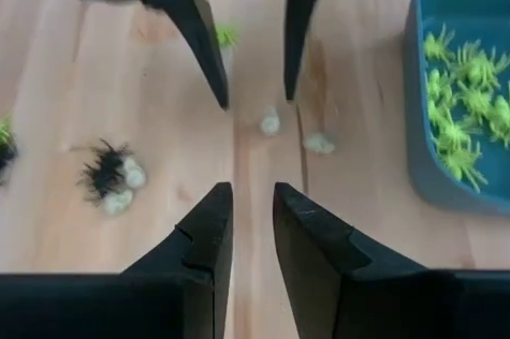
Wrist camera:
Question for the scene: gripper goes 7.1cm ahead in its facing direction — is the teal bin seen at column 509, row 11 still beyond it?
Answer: Yes
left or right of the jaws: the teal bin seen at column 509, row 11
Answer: Right
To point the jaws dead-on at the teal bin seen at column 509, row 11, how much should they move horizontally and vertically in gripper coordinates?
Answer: Right: 17.2cm / up: 5.7cm
